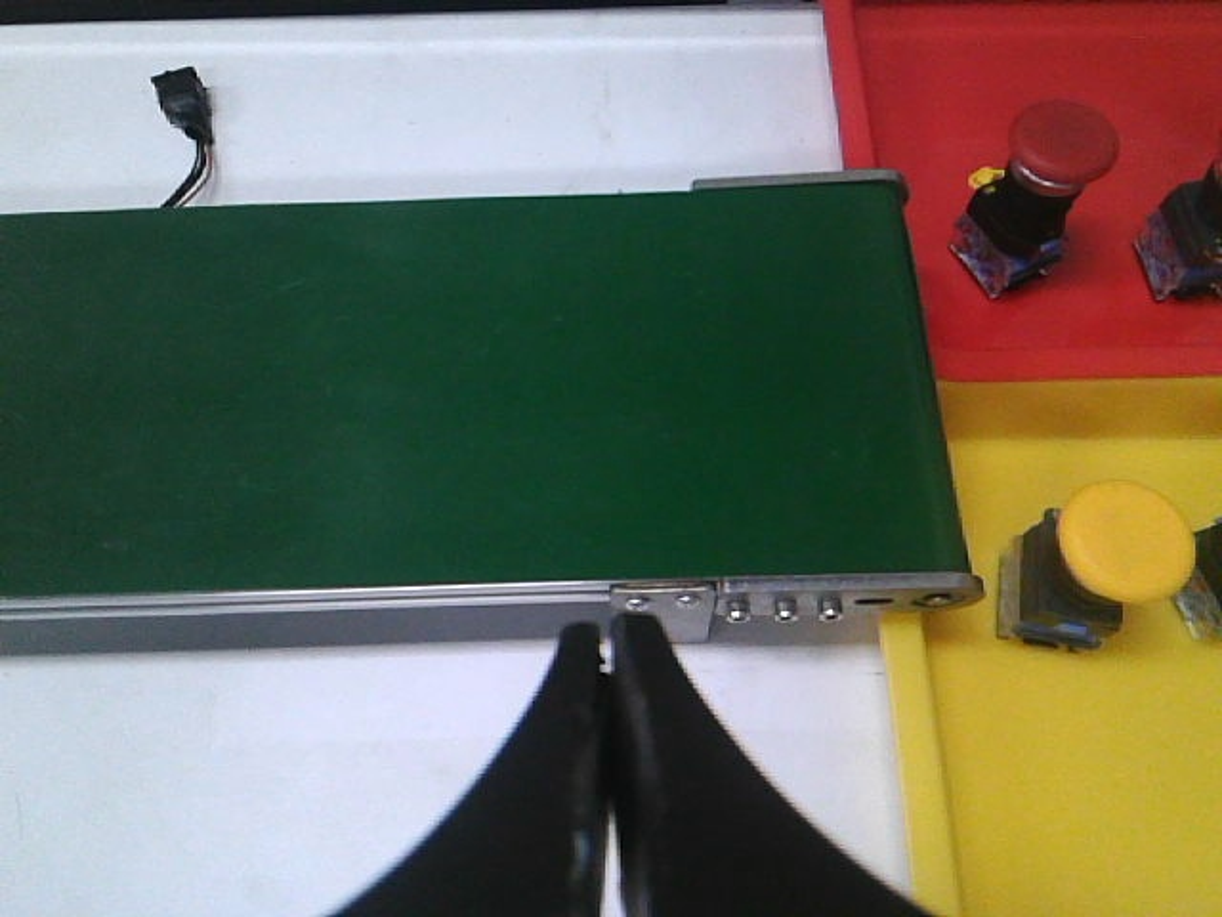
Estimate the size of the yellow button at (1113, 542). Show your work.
True size ≈ 3.8 cm
Opposite edges: (1060, 542), (1194, 542)
Size in the image = 1194 - 1060 = 134 px
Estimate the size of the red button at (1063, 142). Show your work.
True size ≈ 3.7 cm
Opposite edges: (1011, 142), (1117, 142)
Size in the image = 1117 - 1011 = 106 px
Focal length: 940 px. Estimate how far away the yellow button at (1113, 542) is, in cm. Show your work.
Depth = focal length × true size / size in the image = 940 × 3.8 / 134 = 26.7 cm
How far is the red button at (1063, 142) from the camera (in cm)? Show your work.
Depth = focal length × true size / size in the image = 940 × 3.7 / 106 = 32.8 cm
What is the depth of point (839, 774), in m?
0.33
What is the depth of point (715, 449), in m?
0.30
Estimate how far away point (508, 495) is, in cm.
30.1
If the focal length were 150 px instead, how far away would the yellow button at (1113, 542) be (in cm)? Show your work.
Depth = focal length × true size / size in the image = 150 × 3.8 / 134 = 4.3 cm
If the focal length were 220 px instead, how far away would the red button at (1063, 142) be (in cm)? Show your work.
Depth = focal length × true size / size in the image = 220 × 3.7 / 106 = 7.7 cm
